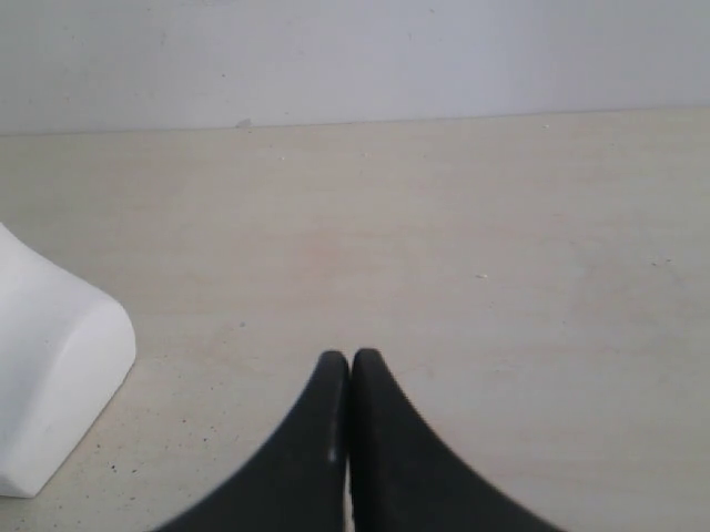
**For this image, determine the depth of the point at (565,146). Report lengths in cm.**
59.4 centimeters

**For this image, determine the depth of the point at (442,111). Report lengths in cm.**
67.1 centimeters

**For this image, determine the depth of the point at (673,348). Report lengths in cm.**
35.5 centimeters

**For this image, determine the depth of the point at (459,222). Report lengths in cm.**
48.9 centimeters

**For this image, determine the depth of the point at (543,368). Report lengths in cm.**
34.8 centimeters

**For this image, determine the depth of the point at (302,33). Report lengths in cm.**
63.1 centimeters

